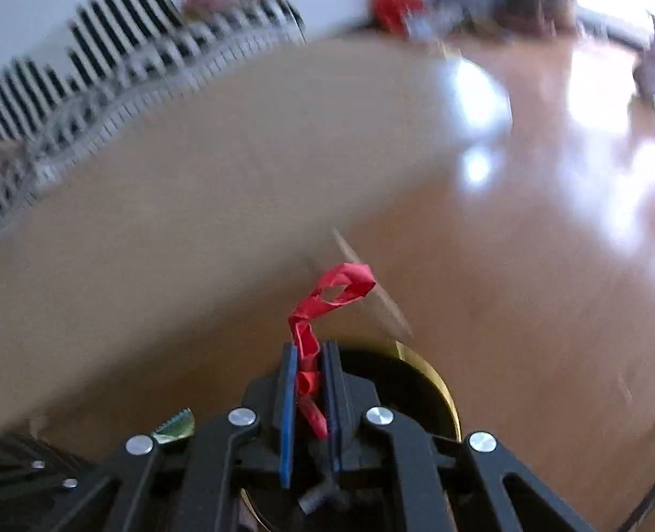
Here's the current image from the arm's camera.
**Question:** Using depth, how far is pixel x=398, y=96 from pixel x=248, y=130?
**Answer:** 17.3 centimetres

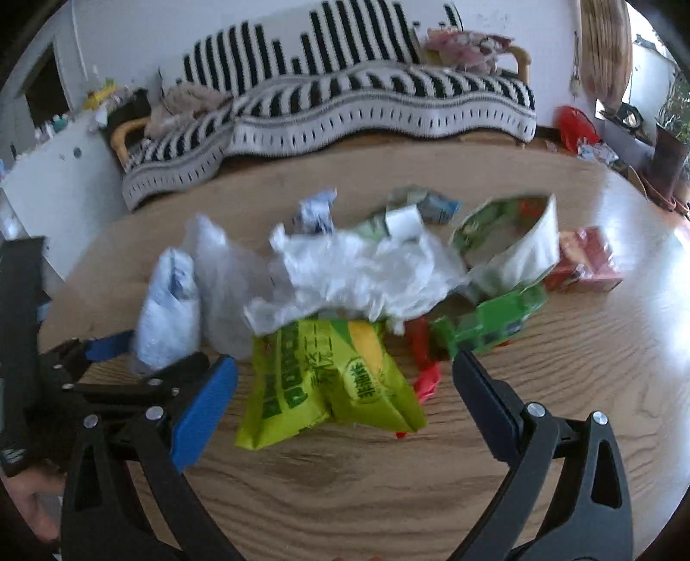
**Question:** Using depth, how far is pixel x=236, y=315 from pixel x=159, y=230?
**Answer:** 26.5 centimetres

